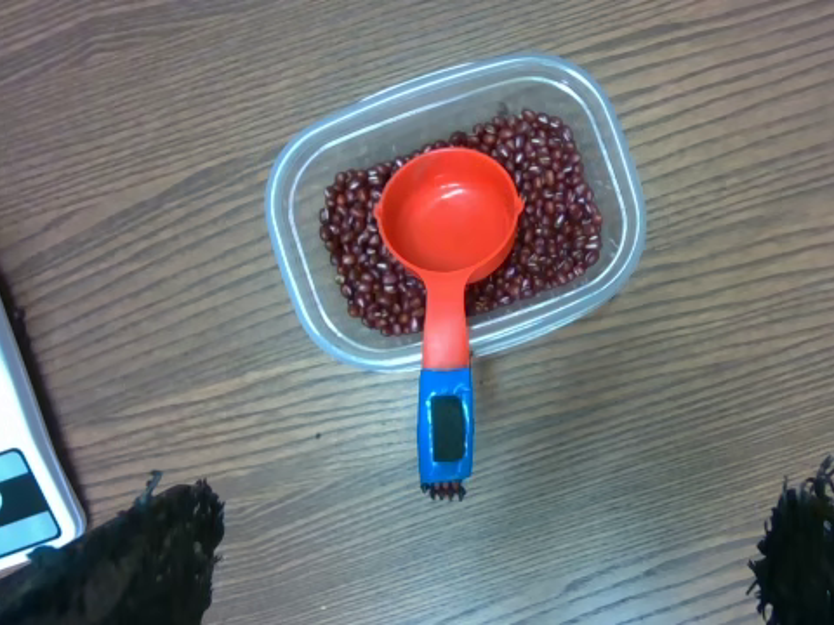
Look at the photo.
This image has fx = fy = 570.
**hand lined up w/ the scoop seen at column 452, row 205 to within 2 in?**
Yes

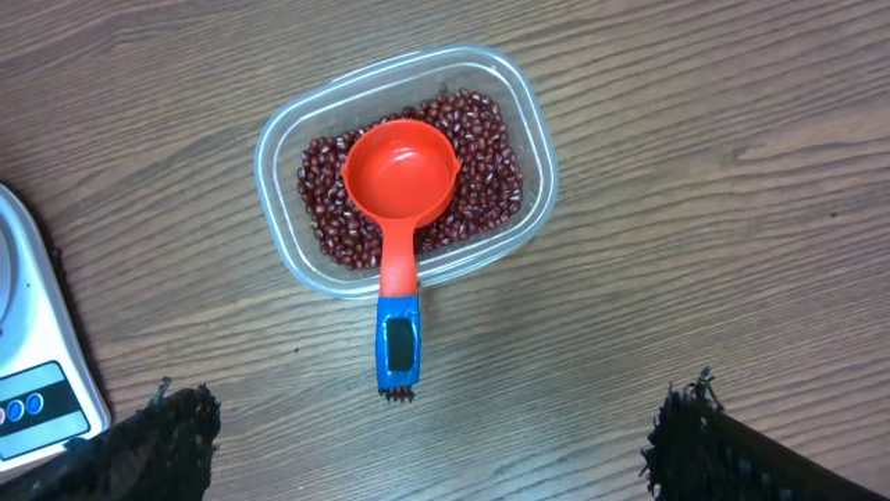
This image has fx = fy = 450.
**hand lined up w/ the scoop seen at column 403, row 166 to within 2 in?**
Yes

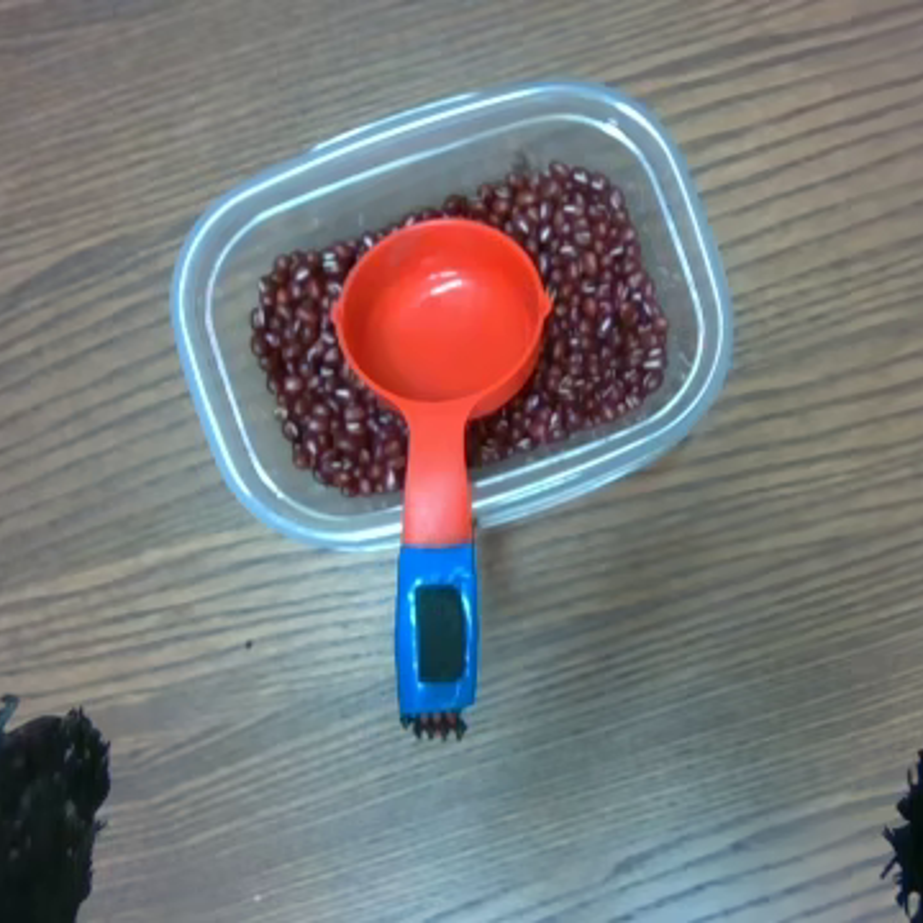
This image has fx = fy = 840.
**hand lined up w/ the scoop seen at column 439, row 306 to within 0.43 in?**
No

